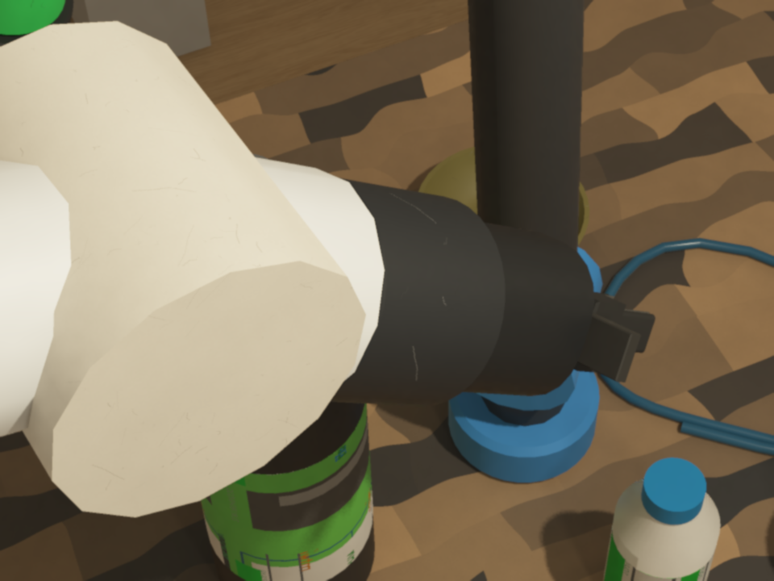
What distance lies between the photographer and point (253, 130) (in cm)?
112.4

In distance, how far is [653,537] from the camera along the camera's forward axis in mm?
835

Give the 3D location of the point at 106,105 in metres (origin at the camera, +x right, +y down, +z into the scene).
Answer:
(-0.080, -0.052, 0.486)

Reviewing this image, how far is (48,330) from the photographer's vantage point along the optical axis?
454 mm

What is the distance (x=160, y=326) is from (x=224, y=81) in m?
1.805

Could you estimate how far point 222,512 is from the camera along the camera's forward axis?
83.6 cm

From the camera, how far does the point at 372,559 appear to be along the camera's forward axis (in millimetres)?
927

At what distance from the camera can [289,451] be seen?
0.775 meters

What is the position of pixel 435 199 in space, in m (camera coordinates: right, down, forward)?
(0.017, -0.031, 0.584)

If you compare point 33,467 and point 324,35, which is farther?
point 324,35

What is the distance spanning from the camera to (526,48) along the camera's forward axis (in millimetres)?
713

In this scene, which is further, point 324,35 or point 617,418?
point 324,35

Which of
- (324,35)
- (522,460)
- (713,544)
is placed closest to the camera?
(713,544)

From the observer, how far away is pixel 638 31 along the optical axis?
1170 millimetres

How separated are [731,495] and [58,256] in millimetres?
582

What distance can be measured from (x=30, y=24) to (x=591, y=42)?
0.474 m

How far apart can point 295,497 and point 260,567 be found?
74 mm

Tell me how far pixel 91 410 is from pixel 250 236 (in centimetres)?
6.3

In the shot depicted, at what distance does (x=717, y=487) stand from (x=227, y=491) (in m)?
0.297

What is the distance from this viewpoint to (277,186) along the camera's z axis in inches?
20.51

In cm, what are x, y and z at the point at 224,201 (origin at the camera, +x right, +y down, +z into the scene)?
(-4.5, -2.4, 47.1)

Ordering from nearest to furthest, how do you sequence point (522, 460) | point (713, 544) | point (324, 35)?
1. point (713, 544)
2. point (522, 460)
3. point (324, 35)
